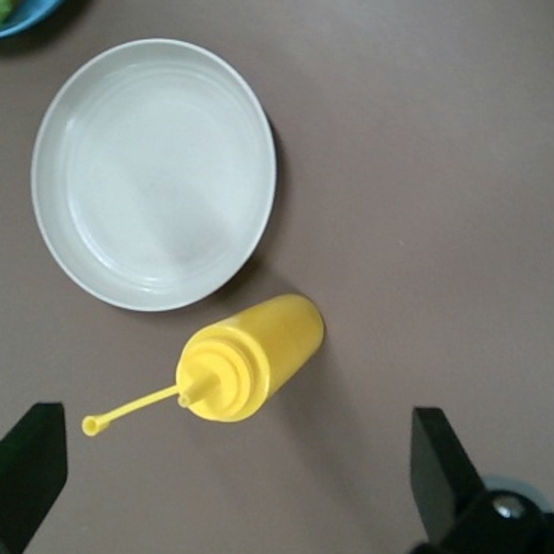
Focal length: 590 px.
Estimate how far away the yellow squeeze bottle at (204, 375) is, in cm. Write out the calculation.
Real size ~ 4.2 cm
Opposite edges: (183, 348), (238, 419)
Size in the image = sqrt((238 - 183)**2 + (419 - 348)**2) = 90 px
Depth = focal length * real size / size in the image = 590 * 4.2 / 90 = 27.5 cm
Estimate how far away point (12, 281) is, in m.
0.49
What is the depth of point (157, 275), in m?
0.44
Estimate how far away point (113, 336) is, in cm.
46.0
